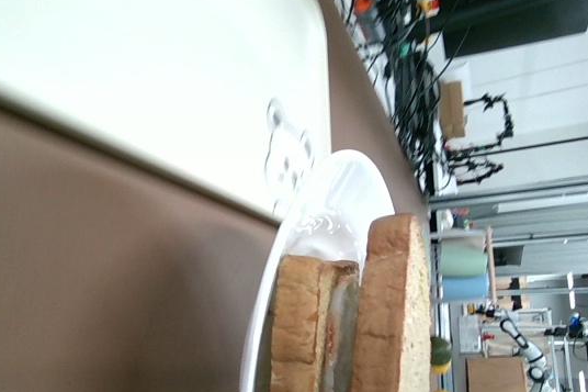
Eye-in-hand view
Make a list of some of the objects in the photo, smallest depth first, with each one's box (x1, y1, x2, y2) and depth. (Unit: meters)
1. green fabric roll: [440, 245, 487, 277]; 1.042 m
2. blue fabric roll: [442, 273, 489, 302]; 1.067 m

